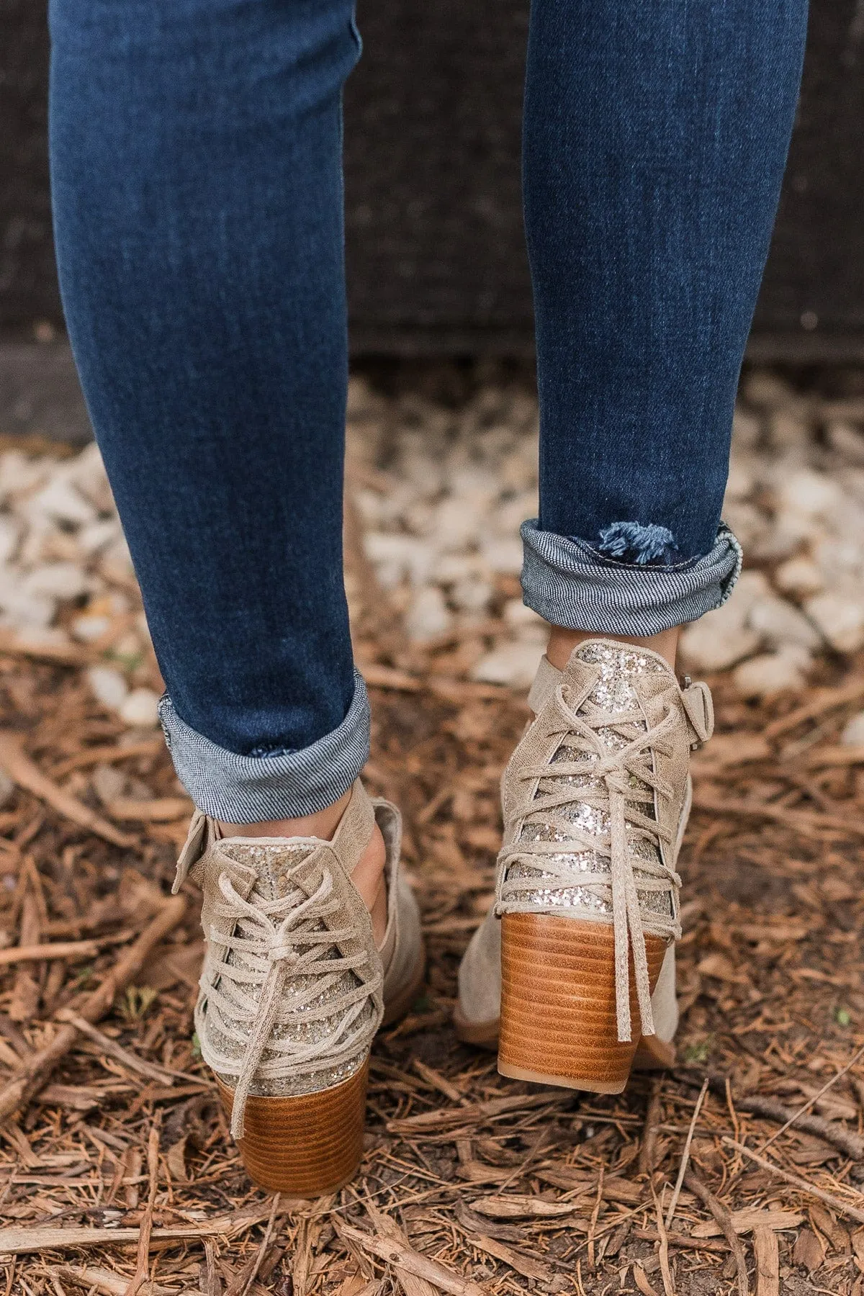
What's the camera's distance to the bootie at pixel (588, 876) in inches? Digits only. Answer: 29.2
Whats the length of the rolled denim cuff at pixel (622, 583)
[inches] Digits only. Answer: 3.5
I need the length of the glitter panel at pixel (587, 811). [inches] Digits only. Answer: 4.4
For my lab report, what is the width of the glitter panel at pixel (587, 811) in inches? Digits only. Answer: 1.9
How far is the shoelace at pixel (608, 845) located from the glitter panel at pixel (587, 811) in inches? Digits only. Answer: 0.7
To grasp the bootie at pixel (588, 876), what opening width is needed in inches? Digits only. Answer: 3.0
